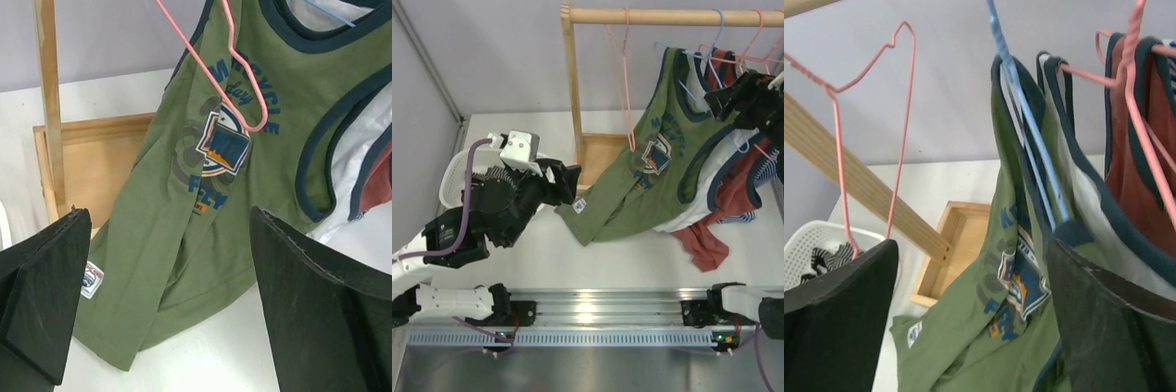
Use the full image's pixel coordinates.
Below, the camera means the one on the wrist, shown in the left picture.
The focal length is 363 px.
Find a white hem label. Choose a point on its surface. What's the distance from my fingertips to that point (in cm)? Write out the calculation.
Where the fingertips would meet: at (169, 216), depth ≈ 14.9 cm
White hem label: at (92, 281), depth ≈ 51.3 cm
Ahead = object depth - fingertip depth = 51.3 - 14.9 = 36.4 cm
Right of the fingertips ≈ -10.7 cm
Down from the fingertips ≈ 13.8 cm
Straight-line distance = √(ahead² + right² + down²) = √(36.4² + (-10.7)² + 13.8²) = 40.4 cm
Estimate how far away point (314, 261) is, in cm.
8.9
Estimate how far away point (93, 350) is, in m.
0.488
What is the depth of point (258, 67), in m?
0.501
